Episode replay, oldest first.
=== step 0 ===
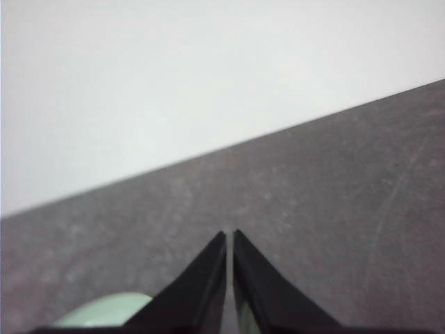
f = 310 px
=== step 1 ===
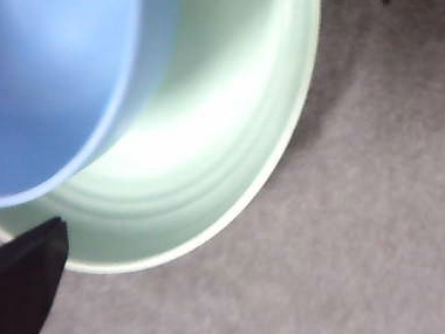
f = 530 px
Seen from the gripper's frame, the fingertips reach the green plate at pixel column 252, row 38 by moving 0.4 centimetres to the left, 2.5 centimetres up and 8.6 centimetres forward.
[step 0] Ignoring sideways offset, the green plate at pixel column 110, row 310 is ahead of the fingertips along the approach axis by 16.9 centimetres.
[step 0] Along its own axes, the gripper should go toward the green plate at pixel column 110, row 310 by 13.3 centimetres to the left and 20.9 centimetres down.
